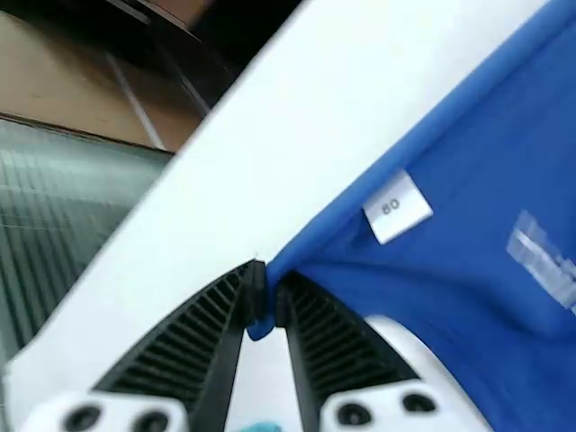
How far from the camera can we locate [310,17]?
0.349 meters

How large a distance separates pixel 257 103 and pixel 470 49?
177 mm

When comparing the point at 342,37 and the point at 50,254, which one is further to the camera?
the point at 50,254

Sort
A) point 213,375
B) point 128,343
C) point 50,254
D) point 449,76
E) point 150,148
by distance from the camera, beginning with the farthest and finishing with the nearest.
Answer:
point 150,148
point 50,254
point 128,343
point 449,76
point 213,375

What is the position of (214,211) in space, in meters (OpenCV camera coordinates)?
(-0.068, -0.004, 0.377)

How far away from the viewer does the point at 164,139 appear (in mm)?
1408

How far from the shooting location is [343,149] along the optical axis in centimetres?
30.8

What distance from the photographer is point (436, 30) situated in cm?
28.5

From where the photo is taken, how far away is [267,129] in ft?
1.164

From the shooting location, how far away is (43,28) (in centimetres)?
147.9

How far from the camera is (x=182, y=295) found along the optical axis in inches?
15.15

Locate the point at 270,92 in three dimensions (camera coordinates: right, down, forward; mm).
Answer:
(-15, -110, 361)

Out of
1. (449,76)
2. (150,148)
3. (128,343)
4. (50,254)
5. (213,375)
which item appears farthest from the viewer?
(150,148)

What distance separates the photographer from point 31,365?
0.531 meters

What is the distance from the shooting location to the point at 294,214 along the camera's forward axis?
12.74 inches

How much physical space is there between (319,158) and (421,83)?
0.090 metres

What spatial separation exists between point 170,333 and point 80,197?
1.001 metres

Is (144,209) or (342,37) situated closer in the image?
(342,37)

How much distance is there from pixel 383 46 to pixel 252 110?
12.7cm

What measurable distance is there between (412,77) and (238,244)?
191mm

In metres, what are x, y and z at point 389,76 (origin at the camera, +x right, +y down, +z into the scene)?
(0.075, -0.103, 0.299)

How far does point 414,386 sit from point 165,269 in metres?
0.359
